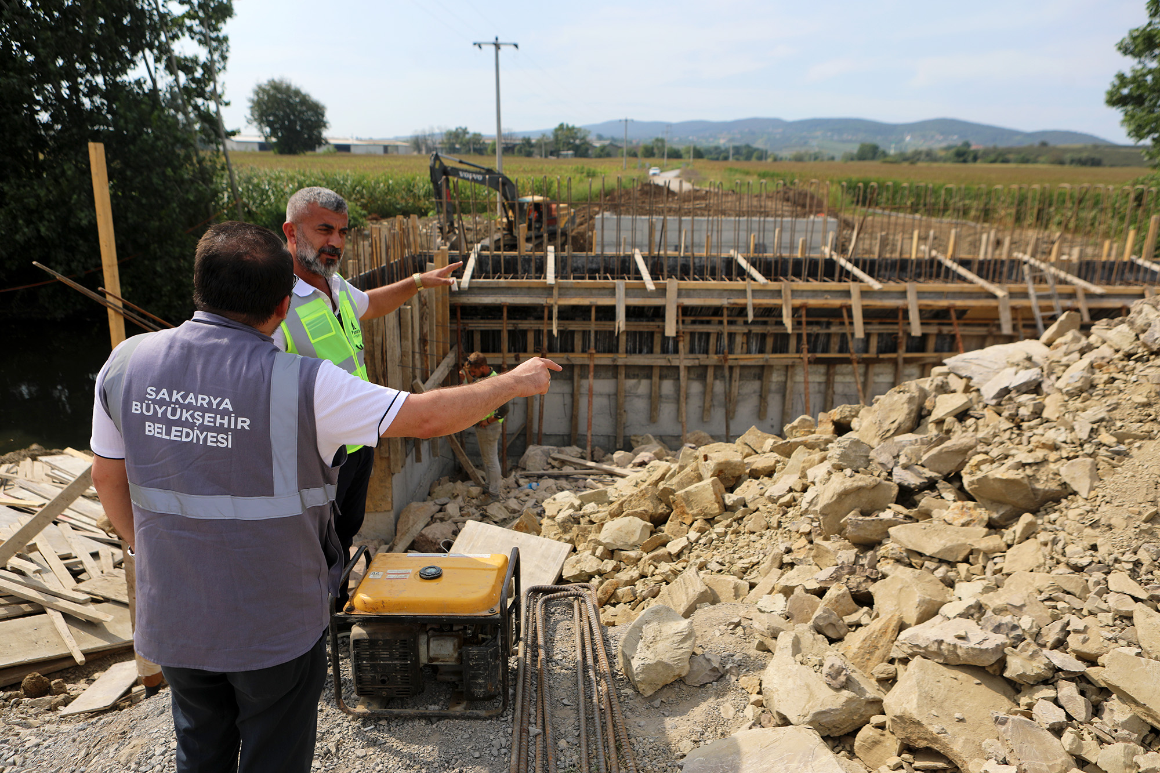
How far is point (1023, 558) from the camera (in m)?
4.223
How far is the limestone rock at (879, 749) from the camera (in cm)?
327.3
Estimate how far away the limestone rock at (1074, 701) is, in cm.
314.5
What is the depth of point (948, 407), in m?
6.176
